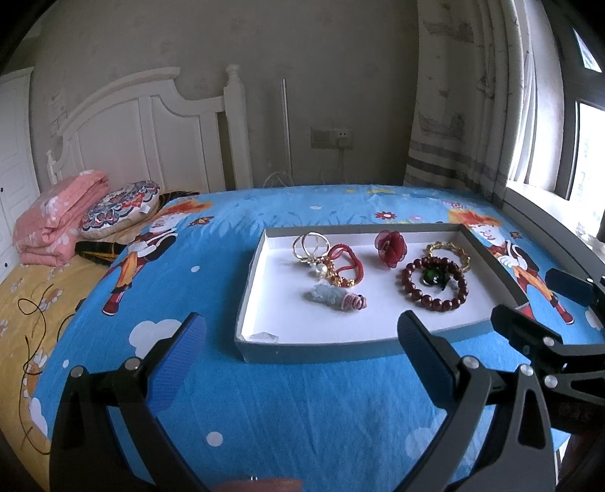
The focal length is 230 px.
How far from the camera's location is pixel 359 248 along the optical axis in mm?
301

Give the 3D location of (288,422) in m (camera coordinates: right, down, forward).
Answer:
(-0.009, 0.123, 0.134)

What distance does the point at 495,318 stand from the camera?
0.332ft

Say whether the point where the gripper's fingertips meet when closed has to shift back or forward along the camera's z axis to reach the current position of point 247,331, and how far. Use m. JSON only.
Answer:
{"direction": "forward", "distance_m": 0.053}

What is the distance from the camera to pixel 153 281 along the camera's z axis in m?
0.270

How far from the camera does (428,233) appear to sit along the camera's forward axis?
0.300 m

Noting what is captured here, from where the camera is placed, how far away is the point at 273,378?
6.51 inches

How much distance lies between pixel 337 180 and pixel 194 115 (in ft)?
2.246

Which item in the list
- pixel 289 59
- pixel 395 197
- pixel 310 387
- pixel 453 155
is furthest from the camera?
pixel 289 59

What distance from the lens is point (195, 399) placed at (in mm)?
145

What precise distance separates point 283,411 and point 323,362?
0.052m

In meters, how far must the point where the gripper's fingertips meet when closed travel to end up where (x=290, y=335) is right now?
0.080

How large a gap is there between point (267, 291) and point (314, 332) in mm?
73

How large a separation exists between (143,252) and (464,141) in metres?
0.884

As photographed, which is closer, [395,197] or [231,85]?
[395,197]

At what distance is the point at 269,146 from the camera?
89.4 cm

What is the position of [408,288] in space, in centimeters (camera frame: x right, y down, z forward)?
(11.3, 4.1, 22.8)

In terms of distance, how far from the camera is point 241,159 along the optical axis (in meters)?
0.893

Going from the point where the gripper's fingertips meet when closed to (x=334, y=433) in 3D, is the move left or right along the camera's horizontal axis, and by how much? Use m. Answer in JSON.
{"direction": "right", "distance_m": 0.023}

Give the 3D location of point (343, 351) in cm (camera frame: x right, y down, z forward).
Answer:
(3.1, 7.6, 16.3)

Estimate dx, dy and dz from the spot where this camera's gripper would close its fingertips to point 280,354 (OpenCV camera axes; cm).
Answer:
(-1.6, 4.5, 3.4)

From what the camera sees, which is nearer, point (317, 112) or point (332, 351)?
point (332, 351)

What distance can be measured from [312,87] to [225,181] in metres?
0.548

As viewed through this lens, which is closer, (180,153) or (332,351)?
(332,351)

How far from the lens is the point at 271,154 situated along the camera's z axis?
0.911 meters

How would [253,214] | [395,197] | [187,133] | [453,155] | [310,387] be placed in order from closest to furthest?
[310,387]
[253,214]
[395,197]
[453,155]
[187,133]

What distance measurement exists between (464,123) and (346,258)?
2.171ft
